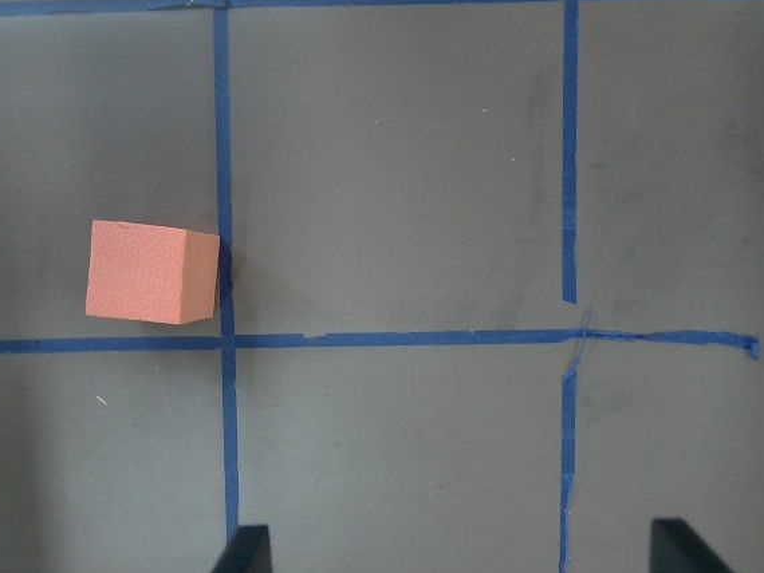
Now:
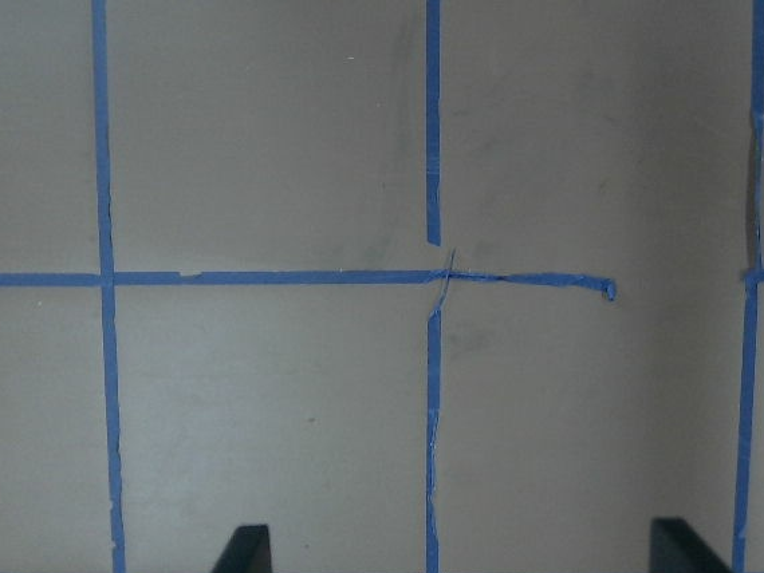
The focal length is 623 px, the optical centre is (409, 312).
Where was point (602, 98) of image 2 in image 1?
[746, 149]
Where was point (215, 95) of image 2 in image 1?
[342, 151]
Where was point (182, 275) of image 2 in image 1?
[307, 337]
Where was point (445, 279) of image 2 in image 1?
[581, 338]
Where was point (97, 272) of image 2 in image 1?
[217, 335]
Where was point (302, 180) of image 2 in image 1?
[432, 237]
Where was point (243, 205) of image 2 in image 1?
[370, 264]
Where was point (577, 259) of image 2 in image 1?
[719, 316]
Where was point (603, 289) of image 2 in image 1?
[747, 348]
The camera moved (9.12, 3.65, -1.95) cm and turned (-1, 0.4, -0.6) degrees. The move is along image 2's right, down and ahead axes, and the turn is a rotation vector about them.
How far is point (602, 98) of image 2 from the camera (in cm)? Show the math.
In image 1: (746, 149)
Lens distortion: small
Corrected for the turn = (746, 149) rotated by (1, -0.4, 0.6) degrees = (744, 141)
Shift in x = 744 - 602 = 142 px
Pixels from centre = 744 - 409 = 335 px
Depth = (focal length * move right - pixels from centre * move ahead) / shift = (623 * 9.12 - 335 * (-1.95)) / 142 = (5681.76 - (-653.25)) / 142 = 6335.01 / 142 = 44.6 cm
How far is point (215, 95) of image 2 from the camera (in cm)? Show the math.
In image 1: (342, 151)
Lens distortion: small
Corrected for the turn = (342, 151) rotated by (1, -0.4, 0.6) degrees = (339, 138)
Shift in x = 339 - 215 = 124 px
Pixels from centre = 339 - 409 = -70 px
Depth = (focal length * move right - pixels from centre * move ahead) / shift = (623 * 9.12 - (-70) * (-1.95)) / 124 = (5681.76 - 136.5) / 124 = 5545.26 / 124 = 44.7 cm
